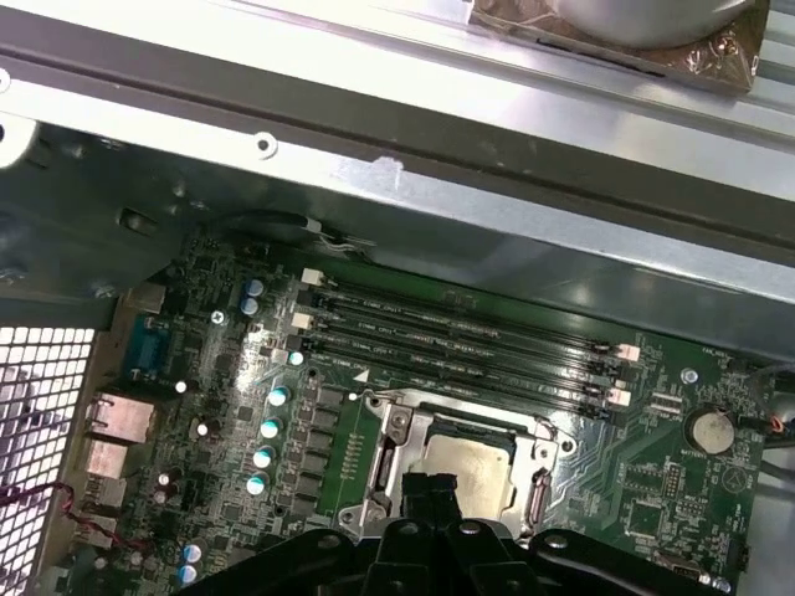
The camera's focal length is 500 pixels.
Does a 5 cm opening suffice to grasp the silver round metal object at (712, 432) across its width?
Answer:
Yes
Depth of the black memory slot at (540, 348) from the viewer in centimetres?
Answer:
About 23.6 cm
